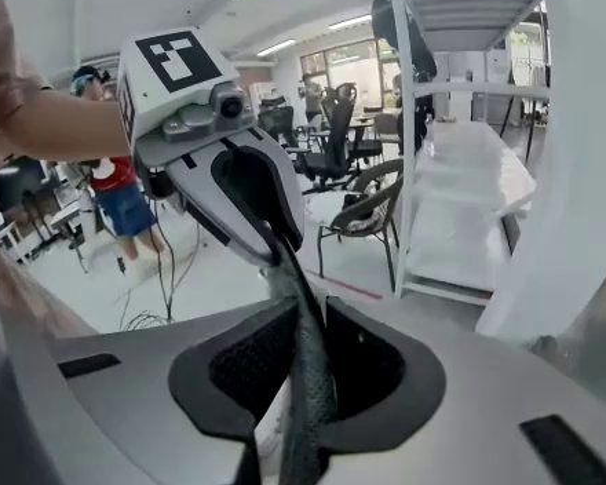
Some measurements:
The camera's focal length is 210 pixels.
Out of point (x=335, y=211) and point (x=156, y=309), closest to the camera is point (x=335, y=211).
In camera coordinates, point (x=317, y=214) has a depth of 1.10 m.
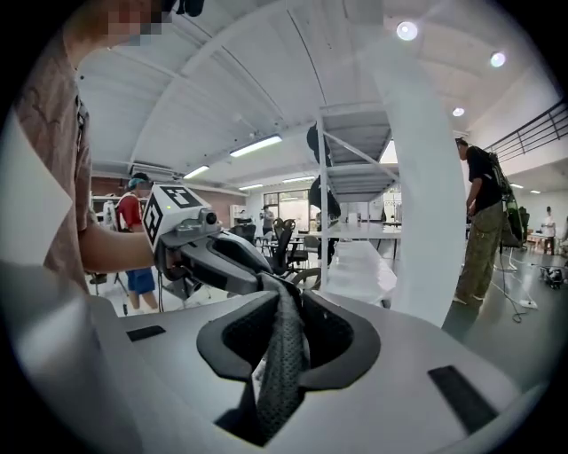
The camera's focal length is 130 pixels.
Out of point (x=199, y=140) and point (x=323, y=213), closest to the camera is point (x=323, y=213).
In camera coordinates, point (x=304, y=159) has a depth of 3.65 m.
